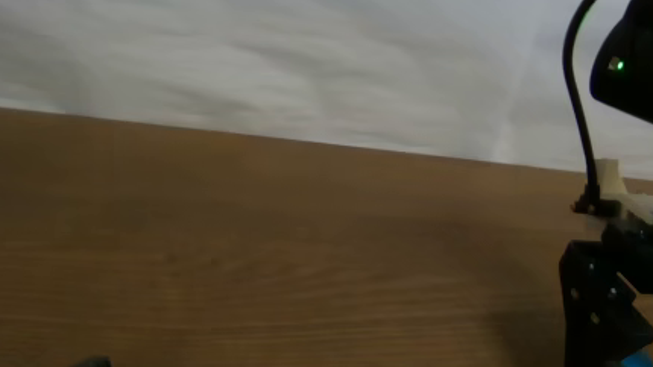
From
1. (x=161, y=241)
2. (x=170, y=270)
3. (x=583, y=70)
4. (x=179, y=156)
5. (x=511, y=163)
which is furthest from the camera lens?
(x=511, y=163)

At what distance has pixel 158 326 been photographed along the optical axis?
32.7 centimetres

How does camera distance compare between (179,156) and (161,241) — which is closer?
(161,241)

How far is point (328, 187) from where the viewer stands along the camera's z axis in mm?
533

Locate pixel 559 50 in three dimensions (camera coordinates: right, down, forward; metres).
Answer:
(0.282, -0.160, 0.590)

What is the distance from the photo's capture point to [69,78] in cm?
59.9

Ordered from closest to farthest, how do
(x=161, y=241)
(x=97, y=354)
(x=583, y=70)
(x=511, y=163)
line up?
(x=97, y=354) < (x=161, y=241) < (x=583, y=70) < (x=511, y=163)

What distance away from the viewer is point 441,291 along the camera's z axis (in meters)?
0.397

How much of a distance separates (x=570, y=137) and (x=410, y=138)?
0.700 ft

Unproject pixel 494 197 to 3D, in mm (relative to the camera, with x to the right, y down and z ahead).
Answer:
(196, 17, 564)

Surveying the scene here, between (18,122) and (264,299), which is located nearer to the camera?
(264,299)

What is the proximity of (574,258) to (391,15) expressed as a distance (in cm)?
37.4

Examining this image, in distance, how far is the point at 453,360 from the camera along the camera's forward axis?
0.331m

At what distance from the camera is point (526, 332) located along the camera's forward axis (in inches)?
14.37

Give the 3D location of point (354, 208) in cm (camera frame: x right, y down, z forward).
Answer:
(2.9, 2.6, 50.2)

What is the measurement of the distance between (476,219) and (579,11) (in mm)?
265

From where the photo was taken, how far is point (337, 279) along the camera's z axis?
15.58 inches

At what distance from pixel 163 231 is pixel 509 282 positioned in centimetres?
30.3

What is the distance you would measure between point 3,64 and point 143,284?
1.280 ft

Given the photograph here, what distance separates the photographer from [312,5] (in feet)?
1.856

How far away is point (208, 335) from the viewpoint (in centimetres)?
32.6

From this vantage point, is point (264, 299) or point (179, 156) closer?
point (264, 299)

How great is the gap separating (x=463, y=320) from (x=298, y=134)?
0.347 metres
